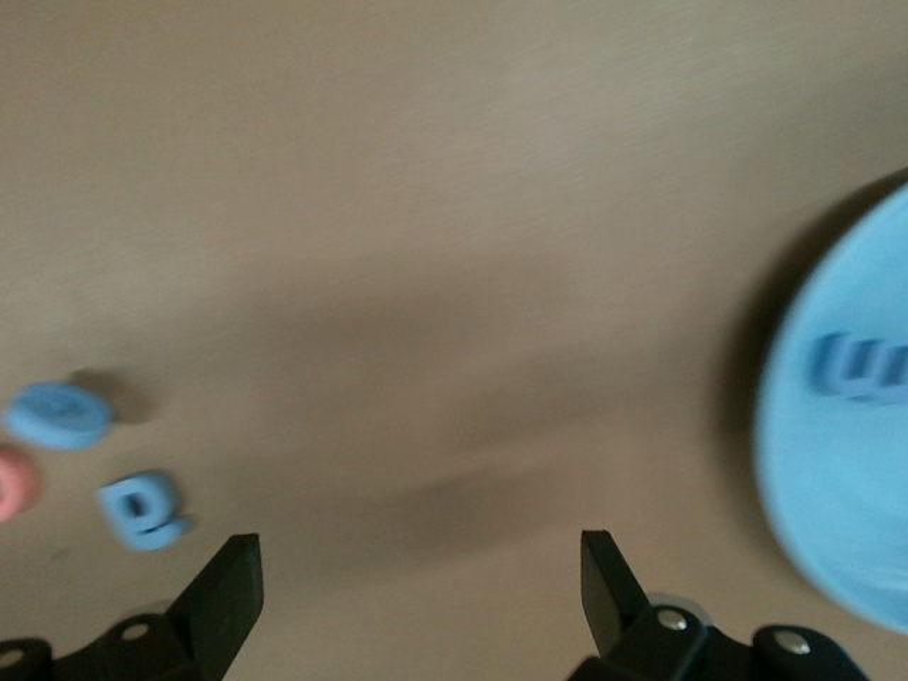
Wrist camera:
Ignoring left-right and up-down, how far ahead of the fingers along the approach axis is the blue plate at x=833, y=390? Roughly 5.4 centimeters ahead of the tips.
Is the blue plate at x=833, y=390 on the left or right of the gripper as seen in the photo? Right, that's it.
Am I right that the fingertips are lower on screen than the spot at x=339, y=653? No.
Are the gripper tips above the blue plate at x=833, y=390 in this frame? No.
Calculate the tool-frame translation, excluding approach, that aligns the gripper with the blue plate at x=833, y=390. Move the gripper 16.0 centimeters to the right and 3.4 centimeters up.
